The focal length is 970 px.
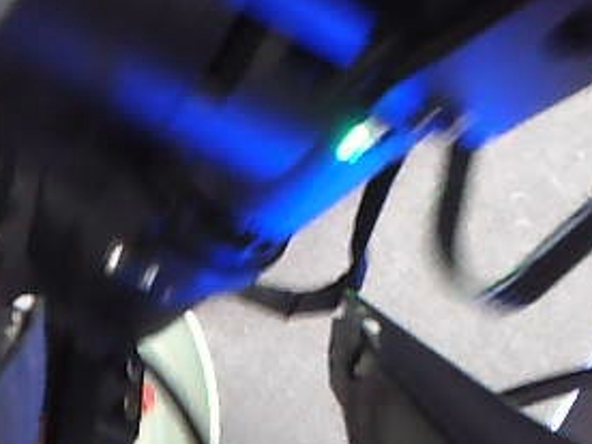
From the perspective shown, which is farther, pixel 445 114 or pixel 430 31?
pixel 445 114

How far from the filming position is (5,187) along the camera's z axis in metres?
0.205

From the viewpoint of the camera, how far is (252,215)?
19.8 centimetres

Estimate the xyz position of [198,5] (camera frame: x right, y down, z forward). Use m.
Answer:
(-0.017, -0.037, 0.164)

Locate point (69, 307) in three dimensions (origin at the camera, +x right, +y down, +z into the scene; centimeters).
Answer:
(-4.9, 1.9, 21.1)

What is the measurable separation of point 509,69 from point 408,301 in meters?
0.234

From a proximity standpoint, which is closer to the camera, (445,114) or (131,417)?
(445,114)

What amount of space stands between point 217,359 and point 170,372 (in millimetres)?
22

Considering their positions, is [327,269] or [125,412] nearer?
[125,412]

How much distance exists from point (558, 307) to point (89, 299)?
26.4 centimetres

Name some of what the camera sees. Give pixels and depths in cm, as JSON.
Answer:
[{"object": "green plate", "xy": [181, 442], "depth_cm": 37.0}]

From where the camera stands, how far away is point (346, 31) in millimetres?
179

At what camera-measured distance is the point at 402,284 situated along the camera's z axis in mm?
422

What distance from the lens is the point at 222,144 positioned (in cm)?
18.3

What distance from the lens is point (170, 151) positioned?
18.3 cm

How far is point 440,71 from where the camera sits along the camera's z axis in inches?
7.40

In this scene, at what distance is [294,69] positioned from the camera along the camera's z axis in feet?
0.587

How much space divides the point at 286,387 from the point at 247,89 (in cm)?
23.5
